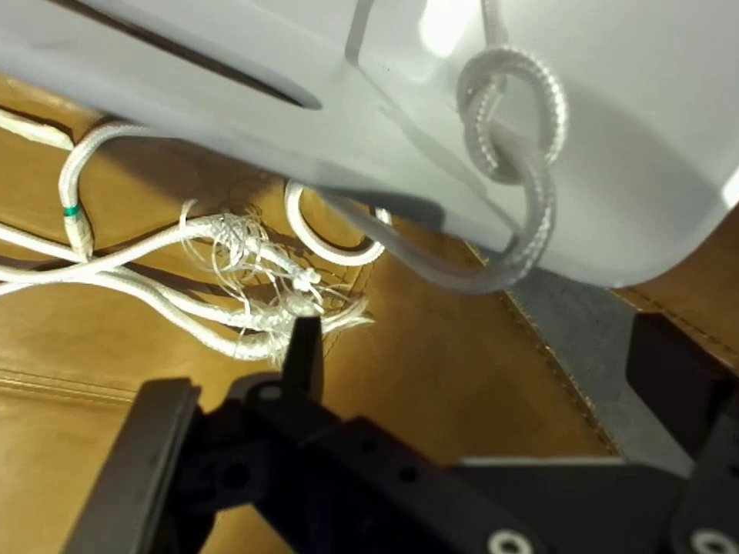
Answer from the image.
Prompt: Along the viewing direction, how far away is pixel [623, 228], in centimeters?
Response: 15.2 cm

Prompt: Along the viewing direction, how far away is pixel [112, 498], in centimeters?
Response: 8.4 cm

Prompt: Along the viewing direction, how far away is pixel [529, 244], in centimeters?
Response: 13.1 cm

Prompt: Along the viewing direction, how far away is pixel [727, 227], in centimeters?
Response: 19.1 cm

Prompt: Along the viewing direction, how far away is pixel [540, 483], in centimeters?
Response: 8.9 cm

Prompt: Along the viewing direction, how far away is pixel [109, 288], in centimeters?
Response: 29.7 cm

